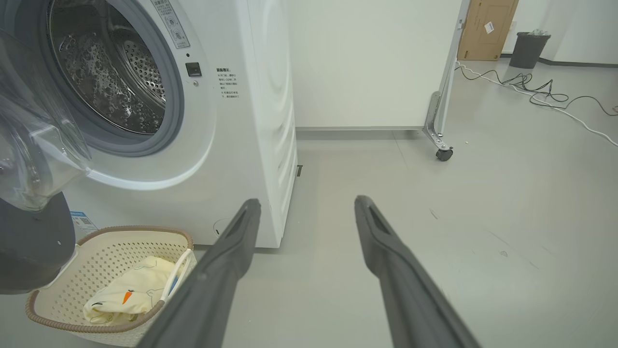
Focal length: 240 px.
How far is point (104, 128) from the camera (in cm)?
49.4
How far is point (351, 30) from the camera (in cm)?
83.3
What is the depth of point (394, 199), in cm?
77.6
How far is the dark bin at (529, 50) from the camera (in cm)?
200.6
